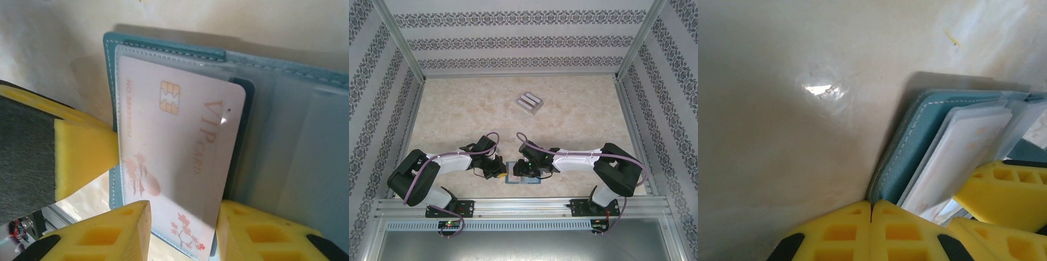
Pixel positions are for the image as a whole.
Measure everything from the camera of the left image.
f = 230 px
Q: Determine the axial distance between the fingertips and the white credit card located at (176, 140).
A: Approx. 1.0 centimetres
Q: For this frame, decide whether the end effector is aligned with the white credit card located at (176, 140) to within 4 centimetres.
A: Yes
